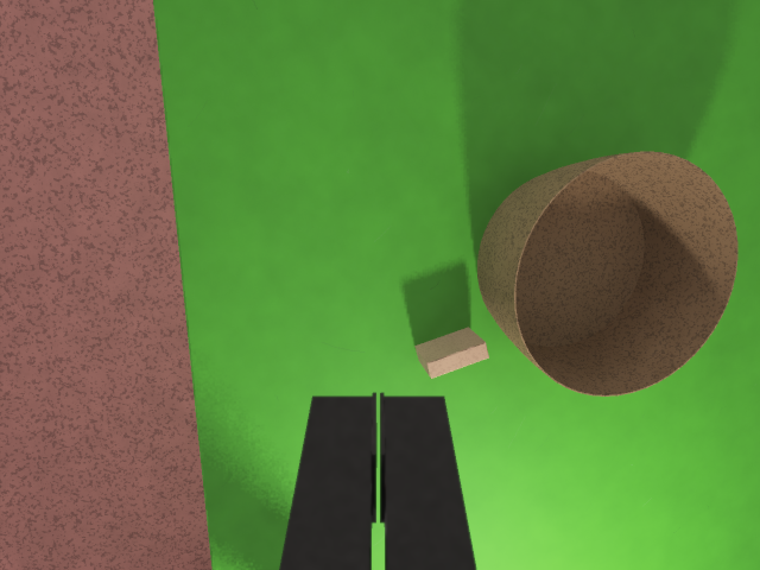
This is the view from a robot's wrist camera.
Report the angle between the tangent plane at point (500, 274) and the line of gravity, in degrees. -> 4
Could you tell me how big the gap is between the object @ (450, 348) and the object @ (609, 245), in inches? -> 0.7
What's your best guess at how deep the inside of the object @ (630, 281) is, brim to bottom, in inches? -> 3.4
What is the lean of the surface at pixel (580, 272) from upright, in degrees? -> 90
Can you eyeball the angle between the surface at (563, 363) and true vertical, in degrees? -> 7
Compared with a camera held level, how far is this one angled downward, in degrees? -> 73
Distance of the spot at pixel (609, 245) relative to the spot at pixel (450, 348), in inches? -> 7.4
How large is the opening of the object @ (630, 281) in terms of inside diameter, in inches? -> 7.5
